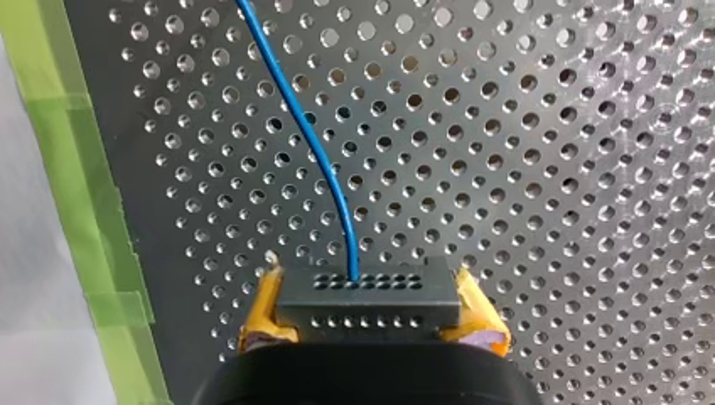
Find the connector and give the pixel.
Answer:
(366,299)

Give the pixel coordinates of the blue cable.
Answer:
[314, 139]

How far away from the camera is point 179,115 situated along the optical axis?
0.951 ft

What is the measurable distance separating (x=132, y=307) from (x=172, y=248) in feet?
0.181

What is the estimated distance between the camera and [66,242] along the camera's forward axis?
32.5 centimetres

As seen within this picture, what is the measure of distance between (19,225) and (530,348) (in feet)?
1.113

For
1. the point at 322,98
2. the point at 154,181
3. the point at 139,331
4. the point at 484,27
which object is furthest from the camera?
the point at 139,331

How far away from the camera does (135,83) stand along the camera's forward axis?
284 millimetres

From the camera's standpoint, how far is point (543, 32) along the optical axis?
26.3 centimetres

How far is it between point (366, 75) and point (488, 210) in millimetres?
105

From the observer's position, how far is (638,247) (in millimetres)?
303

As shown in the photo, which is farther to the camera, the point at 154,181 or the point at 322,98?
the point at 154,181

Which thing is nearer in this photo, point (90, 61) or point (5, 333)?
point (90, 61)

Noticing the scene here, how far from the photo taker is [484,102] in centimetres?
27.7

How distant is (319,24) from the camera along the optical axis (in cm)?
26.7

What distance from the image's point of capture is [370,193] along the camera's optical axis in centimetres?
30.0

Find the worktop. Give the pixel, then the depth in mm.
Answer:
(548, 169), 294 mm

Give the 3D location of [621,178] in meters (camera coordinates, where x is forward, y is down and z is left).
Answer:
(0.288, -0.022, -0.148)

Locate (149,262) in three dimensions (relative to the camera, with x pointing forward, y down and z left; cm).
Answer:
(32.6, 2.9, 13.5)

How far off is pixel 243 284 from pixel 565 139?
0.213 metres
